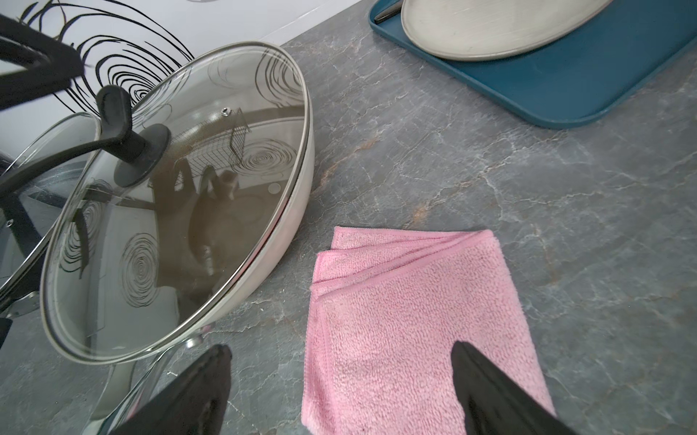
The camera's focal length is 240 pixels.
> Camera stays still; the black handle near x=117, y=116 moves. Right or left to be horizontally centred? Return JSON.
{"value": "right"}
> Horizontally in the photo, is the path from the black handle near x=117, y=116 to the pink fuzzy cloth near x=396, y=319 to the right or to the left? Return JSON.
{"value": "right"}
> Tell me whether the black handle near x=117, y=116 needs to go down or up in the image to reach the pink fuzzy cloth near x=396, y=319. Return JSON.
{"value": "down"}
